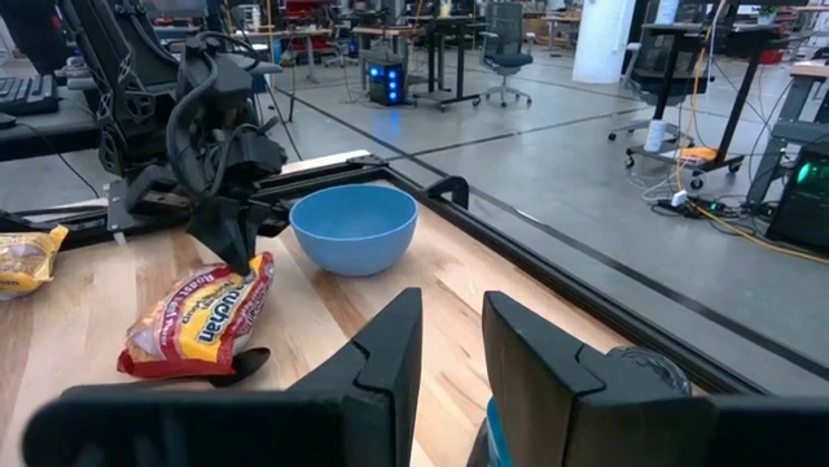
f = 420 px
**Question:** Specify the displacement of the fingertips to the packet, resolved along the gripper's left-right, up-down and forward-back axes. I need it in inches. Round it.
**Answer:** Head 8 in to the left, 5 in down and 9 in forward.

